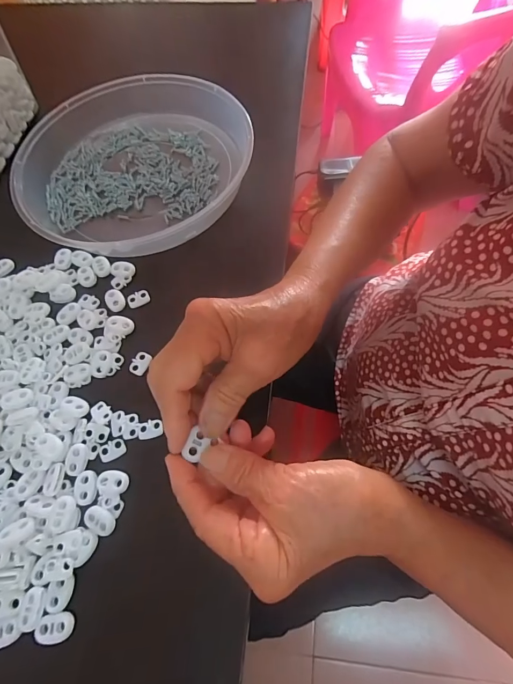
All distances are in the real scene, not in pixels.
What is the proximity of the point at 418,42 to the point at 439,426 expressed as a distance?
1.286 meters

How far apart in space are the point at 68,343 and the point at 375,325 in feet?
0.910

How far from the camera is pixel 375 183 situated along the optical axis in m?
0.280

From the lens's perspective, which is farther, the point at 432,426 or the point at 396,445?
the point at 396,445

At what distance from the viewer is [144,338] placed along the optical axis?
315 millimetres

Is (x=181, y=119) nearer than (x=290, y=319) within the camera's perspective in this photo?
No

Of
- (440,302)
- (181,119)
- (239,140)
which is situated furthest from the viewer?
(181,119)

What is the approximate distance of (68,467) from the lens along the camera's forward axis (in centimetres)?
27.4

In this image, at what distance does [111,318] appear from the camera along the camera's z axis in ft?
1.042

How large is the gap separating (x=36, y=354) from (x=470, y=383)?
336 millimetres

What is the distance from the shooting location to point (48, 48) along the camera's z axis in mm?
553

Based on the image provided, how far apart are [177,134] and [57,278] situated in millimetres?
213

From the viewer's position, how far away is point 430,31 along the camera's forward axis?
105.3 centimetres

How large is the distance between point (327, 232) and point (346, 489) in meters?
0.176

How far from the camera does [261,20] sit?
1.602 ft

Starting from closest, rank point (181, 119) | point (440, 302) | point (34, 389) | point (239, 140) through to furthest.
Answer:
1. point (440, 302)
2. point (34, 389)
3. point (239, 140)
4. point (181, 119)

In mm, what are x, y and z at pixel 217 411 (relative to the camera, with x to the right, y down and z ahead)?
(-23, 41, 220)

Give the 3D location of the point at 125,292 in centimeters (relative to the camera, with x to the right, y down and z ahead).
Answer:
(-11.7, -4.6, 33.2)

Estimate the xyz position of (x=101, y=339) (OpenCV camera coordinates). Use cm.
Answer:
(-13.0, -0.3, 31.3)

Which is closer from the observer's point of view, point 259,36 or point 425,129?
point 425,129

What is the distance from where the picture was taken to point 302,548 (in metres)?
0.178

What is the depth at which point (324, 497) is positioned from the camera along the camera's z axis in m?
0.184

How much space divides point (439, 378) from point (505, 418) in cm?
5.6
